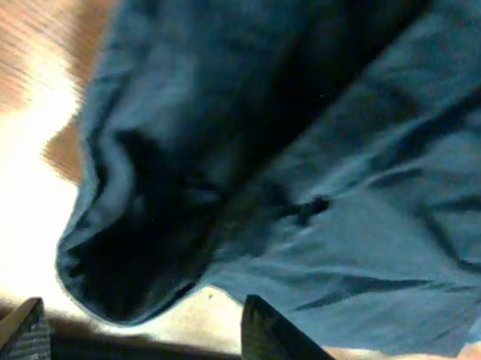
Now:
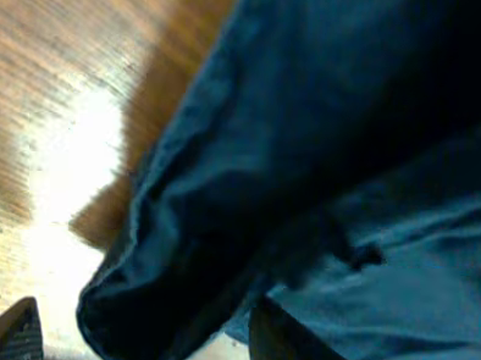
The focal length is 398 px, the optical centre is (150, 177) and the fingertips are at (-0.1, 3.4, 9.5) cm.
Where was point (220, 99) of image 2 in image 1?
[142, 35]
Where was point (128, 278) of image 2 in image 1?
[96, 223]
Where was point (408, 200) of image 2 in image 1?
[333, 150]
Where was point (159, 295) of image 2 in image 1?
[126, 236]
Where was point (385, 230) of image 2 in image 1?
[323, 180]
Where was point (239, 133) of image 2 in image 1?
[163, 66]
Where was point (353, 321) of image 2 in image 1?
[311, 262]
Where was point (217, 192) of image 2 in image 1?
[156, 125]
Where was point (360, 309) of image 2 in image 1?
[316, 249]
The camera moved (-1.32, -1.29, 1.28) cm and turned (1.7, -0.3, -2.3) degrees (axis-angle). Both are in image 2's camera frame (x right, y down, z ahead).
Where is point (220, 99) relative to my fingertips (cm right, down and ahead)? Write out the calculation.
Match in image 1: (142, 35)
Lens distortion: small
Without the rotation = (142, 35) rotated by (-1.7, 0.3, 2.3) degrees = (150, 48)
Parallax in x = 150 - 220 = -70 px
Pixels from centre = 150 - 150 = 0 px
Depth = (focal length * move right - pixels from centre * move ahead) / parallax = (398 * (-1.32) - 0 * 1.28) / (-70) = (-525.36 - 0) / (-70) = -525.36 / (-70) = 7.5 cm
Right of the camera = (x - centre x) * depth / focal length = (220 - 150) * 7.5 / 398 = 1.3 cm
Down from the camera = (y - centre y) * depth / focal length = (99 - 177) * 7.5 / 398 = -1.5 cm
From the fingertips = (right, down, depth) - fingertips = (1.3, -1.5, 7.5) - (-0.1, 3.4, 9.5) = (1.4, -4.9, -2.0) cm
Would the fingertips close on that exact spot? no
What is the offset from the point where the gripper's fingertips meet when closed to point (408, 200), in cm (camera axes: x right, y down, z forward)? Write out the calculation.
Match in image 1: (333, 150)
Lens distortion: small
Without the rotation = (333, 150) rotated by (-1.7, 0.3, 2.3) degrees = (336, 169)
Parallax in x = 336 - 408 = -72 px
Pixels from centre = 336 - 150 = 186 px
Depth = (focal length * move right - pixels from centre * move ahead) / parallax = (398 * (-1.32) - 186 * 1.28) / (-72) = (-525.36 - 238.08) / (-72) = -763.44 / (-72) = 10.6 cm
Right of the camera = (x - centre x) * depth / focal length = (408 - 150) * 10.6 / 398 = 6.9 cm
Down from the camera = (y - centre y) * depth / focal length = (200 - 177) * 10.6 / 398 = 0.6 cm
From the fingertips = (right, down, depth) - fingertips = (6.9, 0.6, 10.6) - (-0.1, 3.4, 9.5) = (7.0, -2.8, 1.1) cm
Would the fingertips close on that exact spot? no
